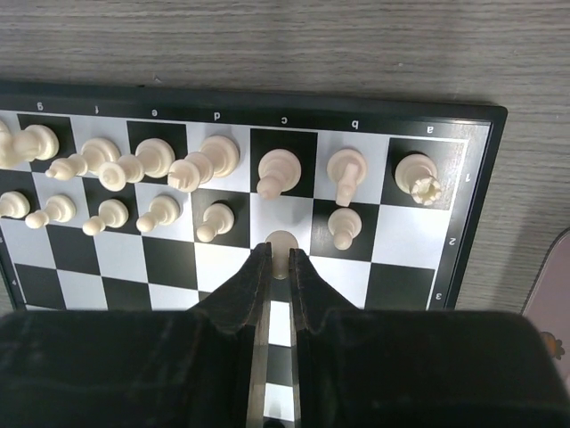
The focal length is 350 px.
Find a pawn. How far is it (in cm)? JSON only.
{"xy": [281, 241], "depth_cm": 15.1}
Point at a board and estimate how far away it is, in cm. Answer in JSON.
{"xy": [405, 240], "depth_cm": 16.9}
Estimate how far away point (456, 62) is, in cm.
15.1
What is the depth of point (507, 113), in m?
0.14
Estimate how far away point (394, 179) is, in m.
0.16
